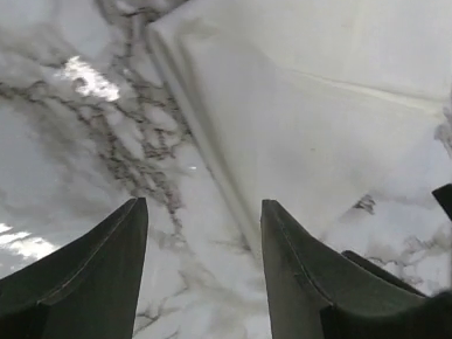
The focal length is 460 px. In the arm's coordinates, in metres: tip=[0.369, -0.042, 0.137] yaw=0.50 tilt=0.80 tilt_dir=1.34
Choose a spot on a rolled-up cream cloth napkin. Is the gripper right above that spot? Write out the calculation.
Rolled-up cream cloth napkin: pixel (306, 67)
Spot straight below the gripper: (81, 132)
Gap right in the picture ≈ 0.159 m
Gap up in the picture ≈ 0.024 m
Picture right, in the arm's axes = (cos(yaw), sin(yaw)) = (cos(0.50), sin(0.50)) = (0.878, 0.479)
Picture up, in the arm's axes = (-sin(yaw), cos(yaw)) = (-0.479, 0.878)
Move = gap right × picture right + gap up × picture up = 0.159 × (0.878, 0.479) + 0.024 × (-0.479, 0.878) = (0.128, 0.097) m
New position = tip + move = (0.369, -0.042) + (0.128, 0.097) = (0.497, 0.055) m
Distance to move = √(0.128² + 0.097²) = 0.161 m
Lined up (within 0.02 m)? 0.161 ≥ 0.02, so no
